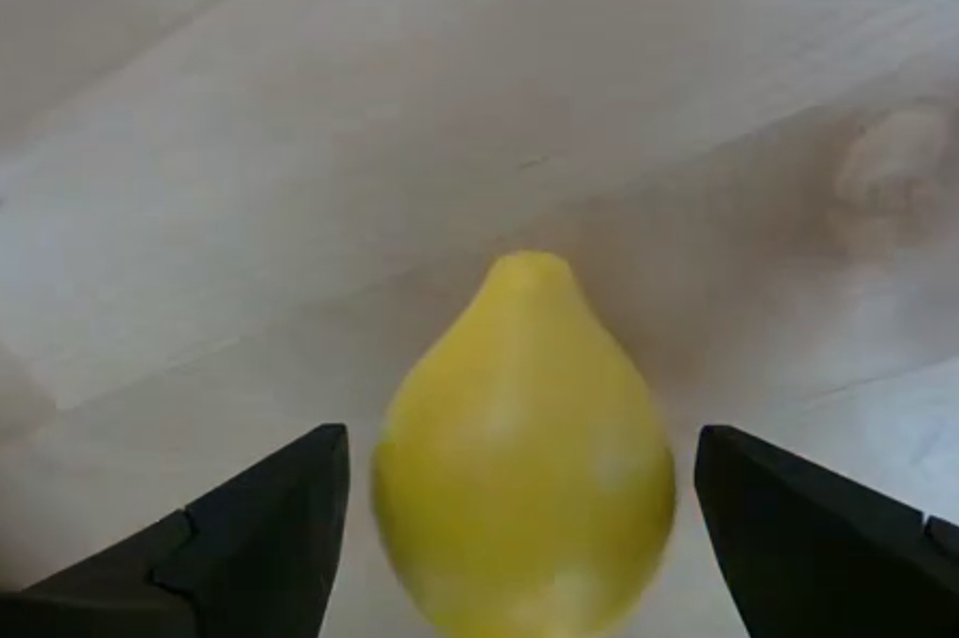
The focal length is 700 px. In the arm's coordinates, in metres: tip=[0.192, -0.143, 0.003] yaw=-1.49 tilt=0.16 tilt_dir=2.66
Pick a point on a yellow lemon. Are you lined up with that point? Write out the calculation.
Yellow lemon: at (523, 471)
Going straight down, the gripper lands at: (504, 452)
Offset right in the picture ≈ 0.002 m
Offset up in the picture ≈ 0.014 m (measured in the arm's xy plane; from this camera angle, the point appears below the landing spot)
Picture right, in the arm's axes = (cos(yaw), sin(yaw)) = (cos(-1.49), sin(-1.49)) = (0.081, -0.997)
Picture up, in the arm's axes = (-sin(yaw), cos(yaw)) = (0.997, 0.081)
Move = offset right × picture right + offset up × picture up = 0.002 × (0.081, -0.997) + 0.014 × (0.997, 0.081) = (0.014, -0.001) m
Target = tip + move = (0.192, -0.143) + (0.014, -0.001) = (0.206, -0.144) m
Distance to move = √(0.014² + (-0.001)²) = 0.014 m
Lined up (within 0.02 m)? 0.014 < 0.02, so yes
